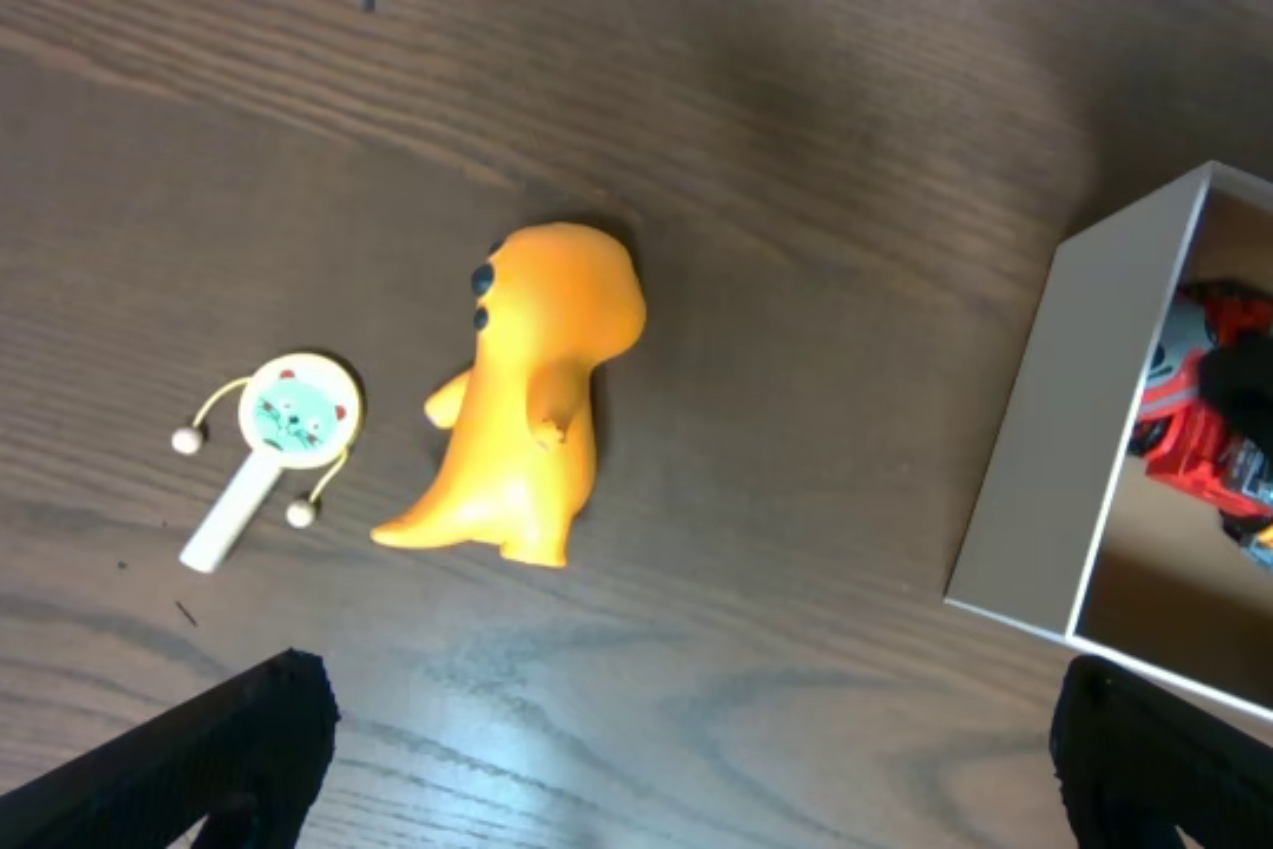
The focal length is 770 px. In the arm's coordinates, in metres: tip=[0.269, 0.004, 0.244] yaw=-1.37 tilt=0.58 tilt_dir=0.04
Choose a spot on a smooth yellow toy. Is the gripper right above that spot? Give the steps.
Smooth yellow toy: pixel (559, 319)
Where the gripper would land: (620, 562)
Offset right in the picture ~ -0.027 m
Offset up in the picture ~ 0.096 m
Picture right, in the arm's axes = (cos(yaw), sin(yaw)) = (cos(-1.37), sin(-1.37)) = (0.199, -0.980)
Picture up, in the arm's axes = (-sin(yaw), cos(yaw)) = (0.980, 0.199)
Move = offset right * picture right + offset up * picture up = -0.027 * (0.199, -0.980) + 0.096 * (0.980, 0.199) = (0.089, 0.046) m
Goal = tip + move = (0.269, 0.004) + (0.089, 0.046) = (0.358, 0.050) m
Length of the move = sqrt(0.089**2 + 0.046**2) = 0.100 m
Lined up (within 0.02 m)? 0.100 >= 0.02, so no
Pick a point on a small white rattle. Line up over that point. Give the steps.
Small white rattle: pixel (302, 397)
Where the gripper would land: (620, 562)
Offset right in the picture ~ -0.141 m
Offset up in the picture ~ 0.070 m
Picture right, in the arm's axes = (cos(yaw), sin(yaw)) = (cos(-1.37), sin(-1.37)) = (0.199, -0.980)
Picture up, in the arm's axes = (-sin(yaw), cos(yaw)) = (0.980, 0.199)
Move = offset right * picture right + offset up * picture up = -0.141 * (0.199, -0.980) + 0.070 * (0.980, 0.199) = (0.041, 0.152) m
Goal = tip + move = (0.269, 0.004) + (0.041, 0.152) = (0.310, 0.156) m
Length of the move = sqrt(0.041**2 + 0.152**2) = 0.157 m
Lined up before the move (within 0.02 m)? 0.157 >= 0.02, so no
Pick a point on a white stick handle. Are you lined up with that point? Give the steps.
White stick handle: pixel (255, 479)
Where the gripper would land: (620, 562)
Offset right in the picture ~ -0.157 m
Offset up in the picture ~ 0.034 m
Picture right, in the arm's axes = (cos(yaw), sin(yaw)) = (cos(-1.37), sin(-1.37)) = (0.199, -0.980)
Picture up, in the arm's axes = (-sin(yaw), cos(yaw)) = (0.980, 0.199)
Move = offset right * picture right + offset up * picture up = -0.157 * (0.199, -0.980) + 0.034 * (0.980, 0.199) = (0.002, 0.161) m
Goal = tip + move = (0.269, 0.004) + (0.002, 0.161) = (0.271, 0.165) m
Length of the move = sqrt(0.002**2 + 0.161**2) = 0.161 m
Lined up (within 0.02 m)? 0.161 >= 0.02, so no
